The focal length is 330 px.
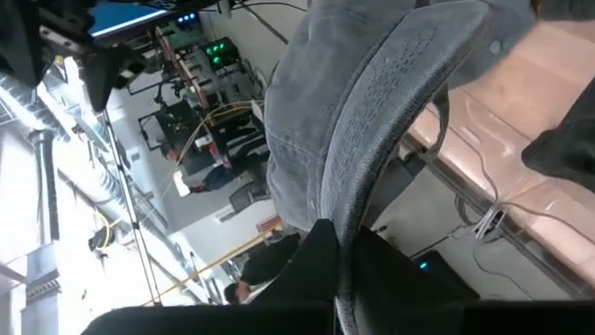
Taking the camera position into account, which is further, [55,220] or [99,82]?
[55,220]

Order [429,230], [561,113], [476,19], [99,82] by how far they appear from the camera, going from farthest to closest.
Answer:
[429,230], [561,113], [99,82], [476,19]

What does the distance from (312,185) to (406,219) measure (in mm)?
2816

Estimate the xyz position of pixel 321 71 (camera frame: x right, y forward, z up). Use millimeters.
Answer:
(9, 123, 36)

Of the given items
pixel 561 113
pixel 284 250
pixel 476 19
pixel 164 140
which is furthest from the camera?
pixel 164 140

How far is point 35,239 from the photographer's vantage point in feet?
10.829

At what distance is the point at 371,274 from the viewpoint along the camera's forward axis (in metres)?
0.070

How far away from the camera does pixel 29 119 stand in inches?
157.73

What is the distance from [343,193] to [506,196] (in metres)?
0.553

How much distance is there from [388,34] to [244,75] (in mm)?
5278

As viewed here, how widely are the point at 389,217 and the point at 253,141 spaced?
2.798m

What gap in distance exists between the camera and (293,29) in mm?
2986

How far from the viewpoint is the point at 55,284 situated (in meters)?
2.892

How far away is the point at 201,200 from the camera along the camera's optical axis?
497.1 cm

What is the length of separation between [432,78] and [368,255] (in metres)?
0.048

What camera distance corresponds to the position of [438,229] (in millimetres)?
2380

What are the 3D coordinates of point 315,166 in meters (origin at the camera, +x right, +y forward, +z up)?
(0.006, 0.119, 0.000)

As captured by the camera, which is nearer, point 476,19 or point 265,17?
point 476,19

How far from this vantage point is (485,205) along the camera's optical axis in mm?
576

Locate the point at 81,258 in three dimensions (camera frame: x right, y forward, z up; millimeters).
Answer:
(-2317, 3492, -974)

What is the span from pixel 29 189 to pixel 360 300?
4.617 meters

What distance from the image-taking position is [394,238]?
306.3 centimetres

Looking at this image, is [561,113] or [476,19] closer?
[476,19]
